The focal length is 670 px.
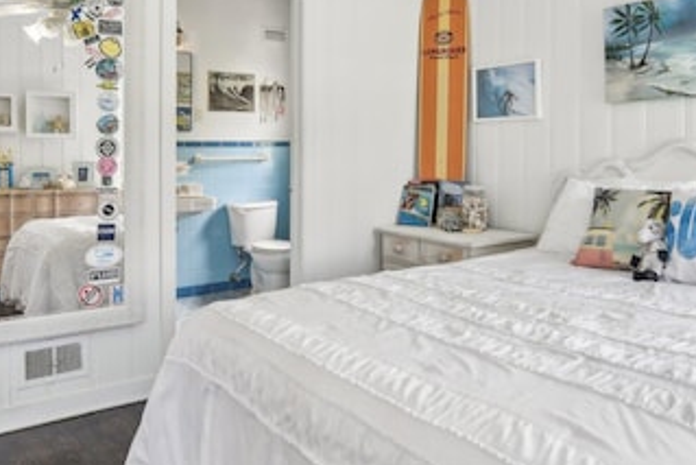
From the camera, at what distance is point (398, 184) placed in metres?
4.20

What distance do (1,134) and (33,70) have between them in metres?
0.30

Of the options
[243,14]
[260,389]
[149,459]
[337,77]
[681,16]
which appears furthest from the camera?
[243,14]

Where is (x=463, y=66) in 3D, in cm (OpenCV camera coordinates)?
(71, -103, 405)

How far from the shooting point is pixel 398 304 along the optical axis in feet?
6.88

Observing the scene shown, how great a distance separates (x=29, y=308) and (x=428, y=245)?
6.46 ft

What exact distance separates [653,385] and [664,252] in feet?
4.10

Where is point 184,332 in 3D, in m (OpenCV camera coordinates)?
(-0.50, 0.29, 2.12)

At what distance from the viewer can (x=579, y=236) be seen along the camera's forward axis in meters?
3.09

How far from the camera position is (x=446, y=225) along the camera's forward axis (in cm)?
388

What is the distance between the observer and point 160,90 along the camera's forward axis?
10.5ft

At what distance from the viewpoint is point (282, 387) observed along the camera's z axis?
65.3 inches

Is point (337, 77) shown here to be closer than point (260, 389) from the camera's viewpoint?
No

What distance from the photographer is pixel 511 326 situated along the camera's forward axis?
6.02 ft

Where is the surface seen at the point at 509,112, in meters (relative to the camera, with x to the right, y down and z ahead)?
(0.93, -0.70, 3.81)

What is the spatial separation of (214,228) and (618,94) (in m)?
3.30

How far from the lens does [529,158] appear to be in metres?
3.74

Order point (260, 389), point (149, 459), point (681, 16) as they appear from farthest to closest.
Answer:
point (681, 16)
point (149, 459)
point (260, 389)

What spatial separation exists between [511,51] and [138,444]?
2.80 m

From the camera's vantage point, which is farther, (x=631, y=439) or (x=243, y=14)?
(x=243, y=14)

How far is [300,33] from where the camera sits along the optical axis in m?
3.68

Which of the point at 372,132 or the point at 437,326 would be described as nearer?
the point at 437,326

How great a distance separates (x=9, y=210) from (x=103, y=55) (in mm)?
788
